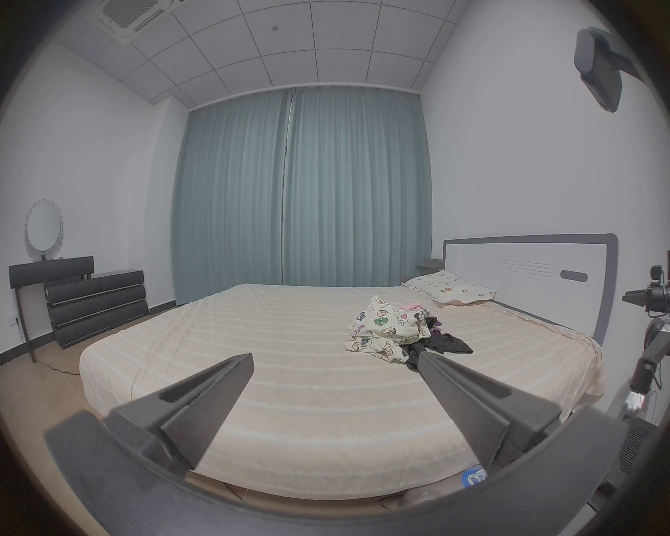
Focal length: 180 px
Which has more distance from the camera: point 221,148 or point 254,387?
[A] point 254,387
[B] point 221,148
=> [B]
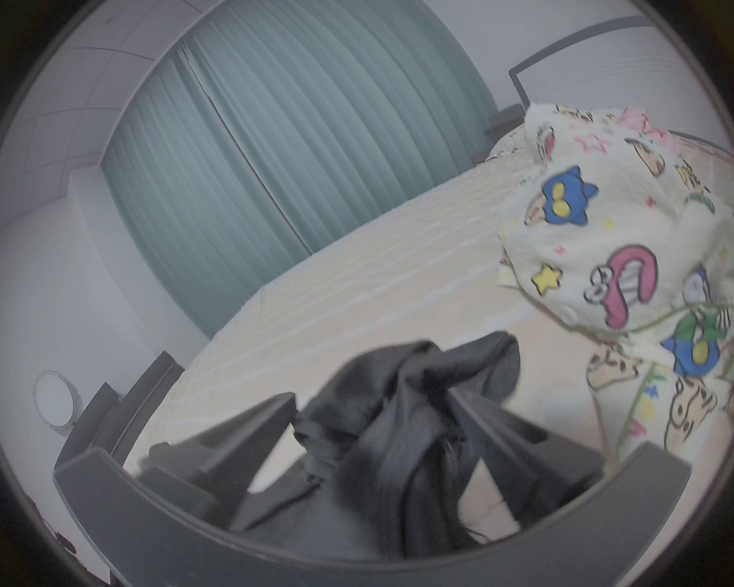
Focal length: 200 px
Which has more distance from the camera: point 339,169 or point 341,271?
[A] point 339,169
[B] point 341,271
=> [A]
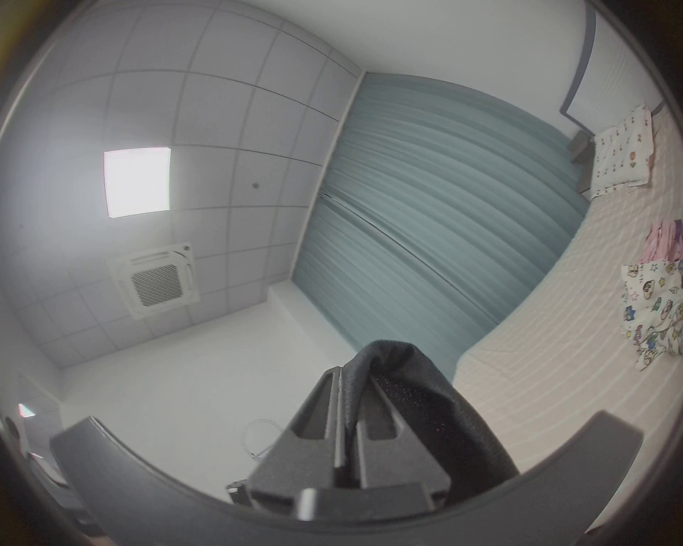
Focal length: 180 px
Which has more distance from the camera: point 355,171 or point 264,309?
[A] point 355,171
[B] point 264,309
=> [B]
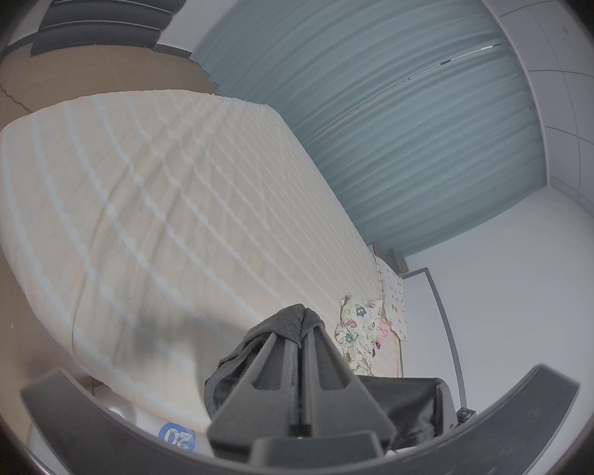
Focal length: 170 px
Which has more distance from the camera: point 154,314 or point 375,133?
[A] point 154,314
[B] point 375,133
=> [B]
